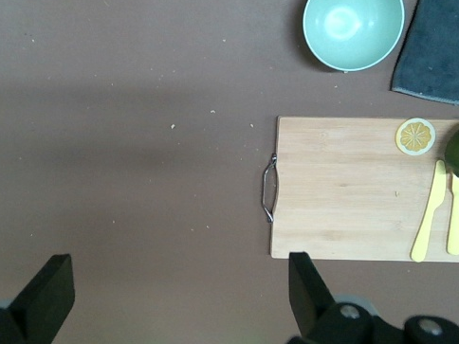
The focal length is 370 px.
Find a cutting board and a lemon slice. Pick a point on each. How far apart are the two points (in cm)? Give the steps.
Cutting board: at (352, 195), depth ≈ 57.8 cm
Lemon slice: at (415, 135), depth ≈ 55.2 cm
Offset in the image plane ≈ 12.9 cm
Depth offset = 57.8 − 55.2 = 2.6 cm
Total distance = √(offset in the image plane² + depth offset²) = √(12.9² + 2.6²) = 13.2 cm
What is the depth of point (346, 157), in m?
0.566
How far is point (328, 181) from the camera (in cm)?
57.4
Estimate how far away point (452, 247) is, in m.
0.590
